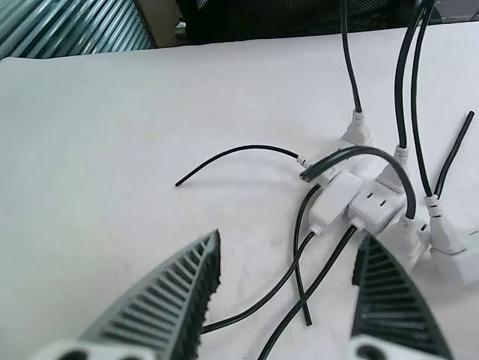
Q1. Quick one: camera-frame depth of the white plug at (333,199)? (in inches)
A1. ~9 in

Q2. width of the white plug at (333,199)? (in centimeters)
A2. ~2 cm

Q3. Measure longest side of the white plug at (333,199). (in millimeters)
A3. ~53 mm

